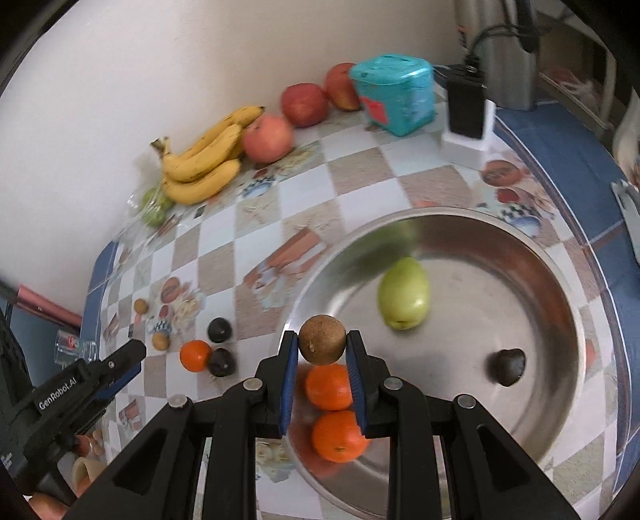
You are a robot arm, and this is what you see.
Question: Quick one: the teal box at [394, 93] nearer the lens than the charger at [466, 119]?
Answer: no

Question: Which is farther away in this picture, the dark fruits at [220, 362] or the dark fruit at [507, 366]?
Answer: the dark fruits

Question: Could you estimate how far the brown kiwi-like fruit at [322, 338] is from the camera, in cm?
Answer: 11.0 centimetres

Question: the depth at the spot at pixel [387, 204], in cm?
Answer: 21.9 centimetres

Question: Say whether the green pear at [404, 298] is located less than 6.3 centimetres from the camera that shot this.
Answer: no

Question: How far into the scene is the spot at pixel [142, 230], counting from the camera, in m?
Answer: 0.447 metres

